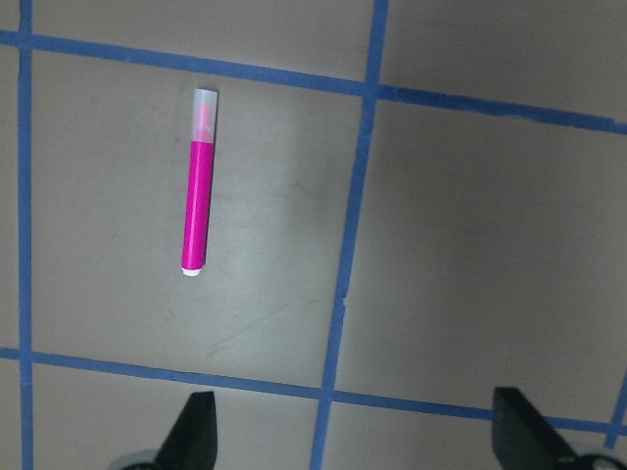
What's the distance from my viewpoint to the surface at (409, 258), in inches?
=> 13.7
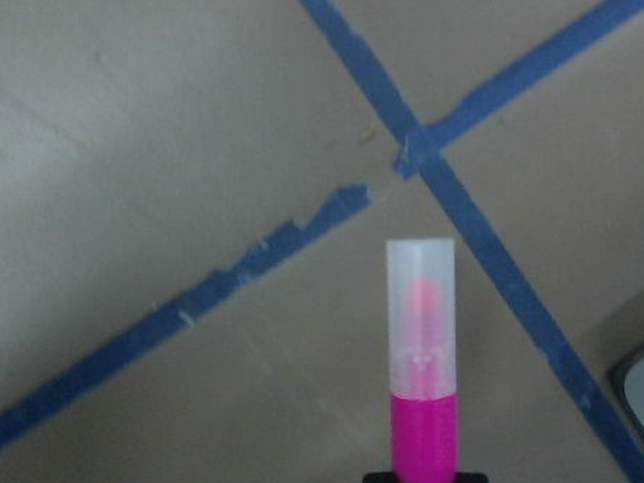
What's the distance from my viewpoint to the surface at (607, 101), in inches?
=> 8.4
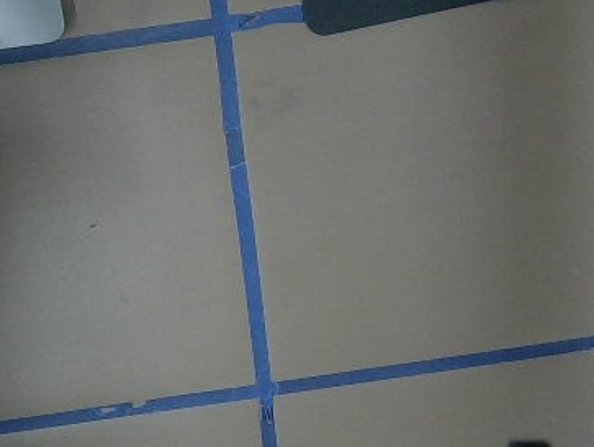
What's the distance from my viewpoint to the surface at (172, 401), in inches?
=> 19.9
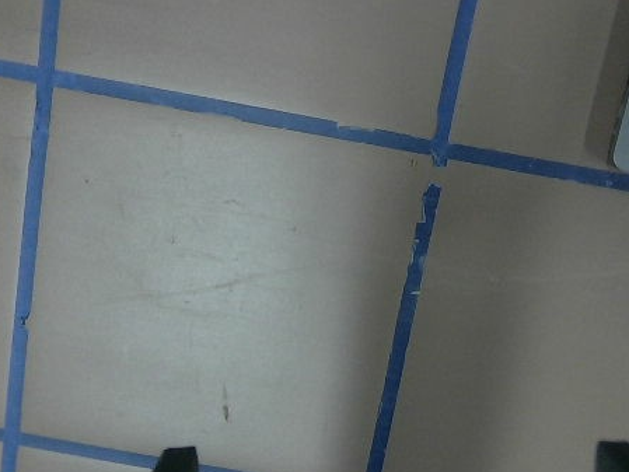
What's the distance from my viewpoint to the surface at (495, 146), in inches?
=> 15.2
